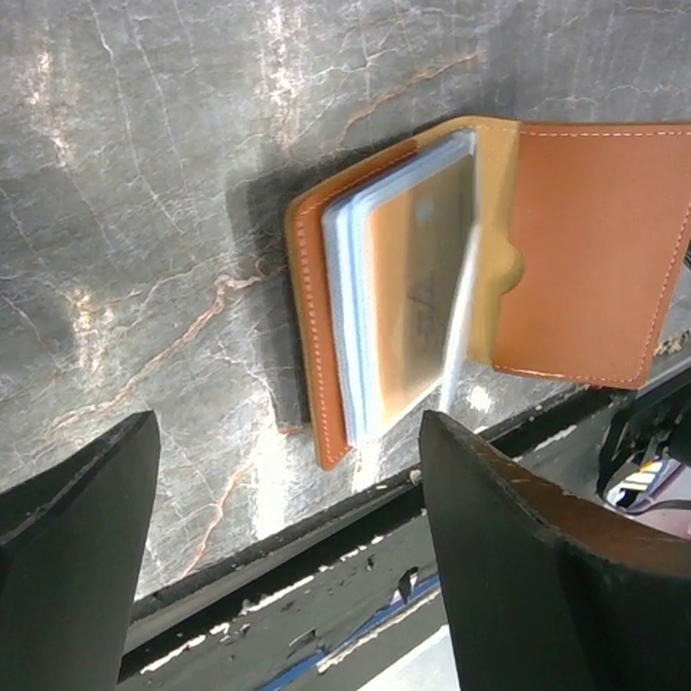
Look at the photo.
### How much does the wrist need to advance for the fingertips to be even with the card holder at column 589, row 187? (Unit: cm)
9.1 centimeters

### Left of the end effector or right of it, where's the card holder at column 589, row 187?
right

